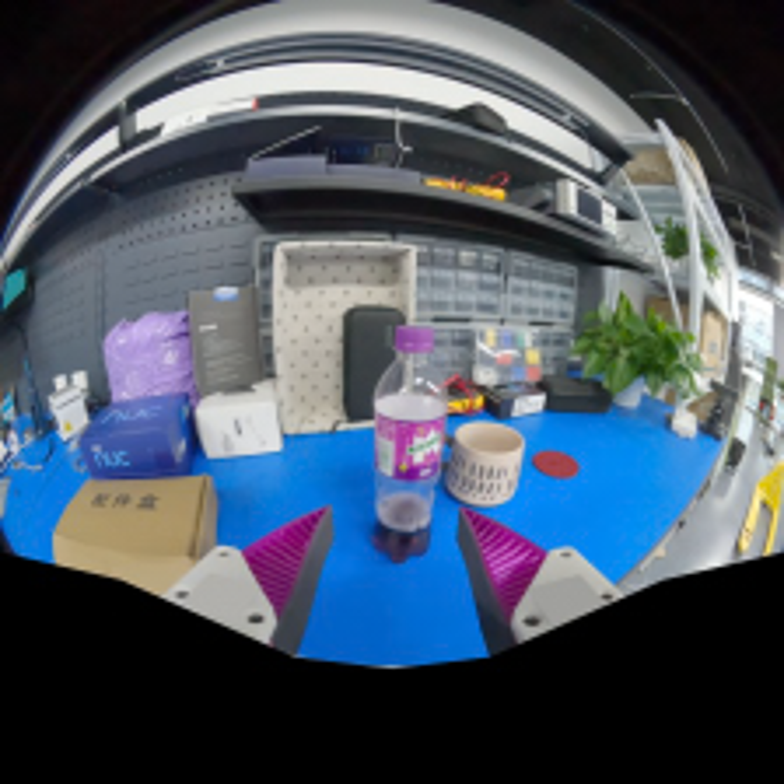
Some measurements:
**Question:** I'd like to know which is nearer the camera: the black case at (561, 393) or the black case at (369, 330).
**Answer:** black case at (369, 330)

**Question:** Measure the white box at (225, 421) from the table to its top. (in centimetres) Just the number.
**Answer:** 9.5

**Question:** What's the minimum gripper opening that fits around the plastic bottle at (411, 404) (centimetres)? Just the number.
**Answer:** 5.5

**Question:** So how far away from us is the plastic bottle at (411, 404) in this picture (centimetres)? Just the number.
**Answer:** 23.5

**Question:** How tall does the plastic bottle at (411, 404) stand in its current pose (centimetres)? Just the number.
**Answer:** 23.8

